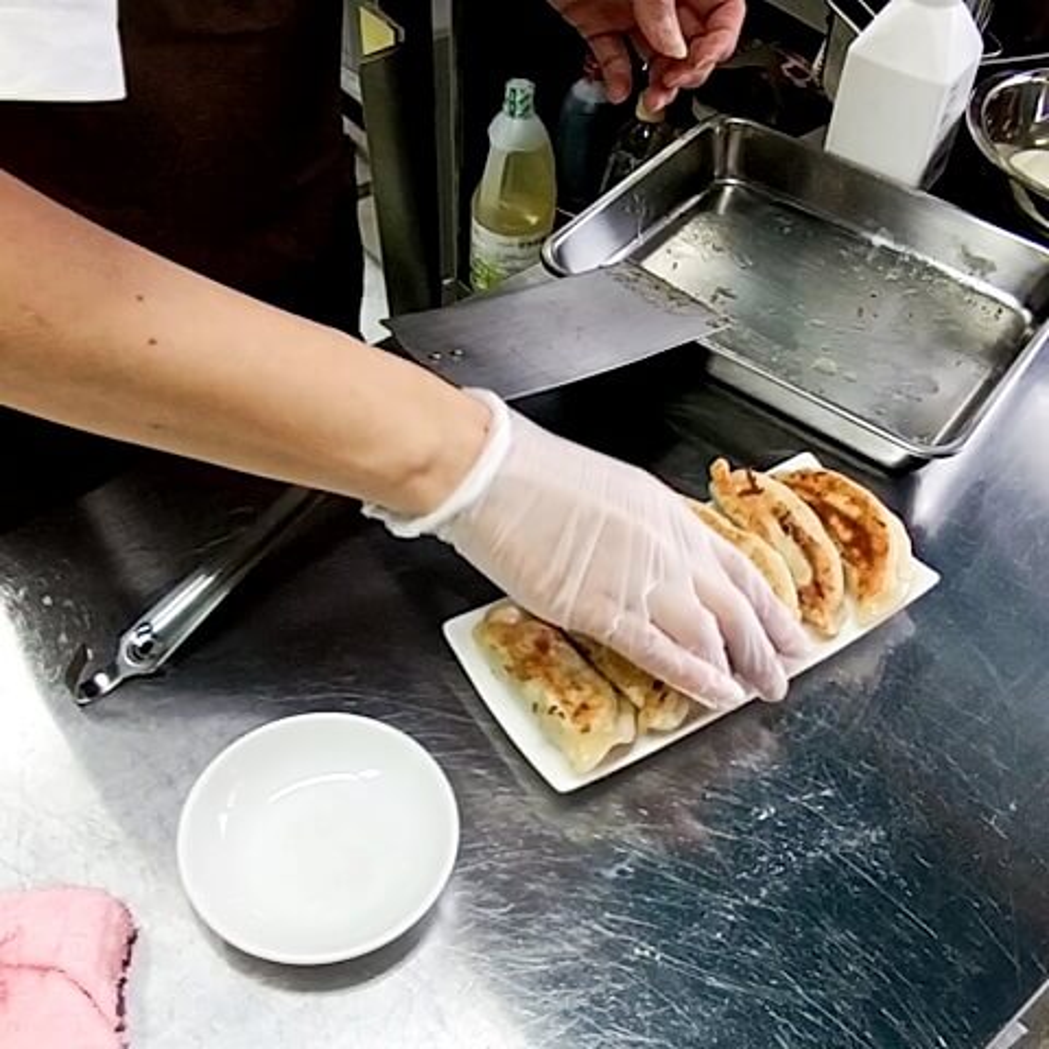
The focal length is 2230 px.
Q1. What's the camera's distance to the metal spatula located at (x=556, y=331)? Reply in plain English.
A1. 1.029 meters or so.

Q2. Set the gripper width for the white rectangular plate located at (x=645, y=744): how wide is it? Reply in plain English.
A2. Probably around 0.089 meters.

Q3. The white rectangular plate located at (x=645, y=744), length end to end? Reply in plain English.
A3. That's around 0.192 meters.

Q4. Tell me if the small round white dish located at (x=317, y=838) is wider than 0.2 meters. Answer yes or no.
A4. No.

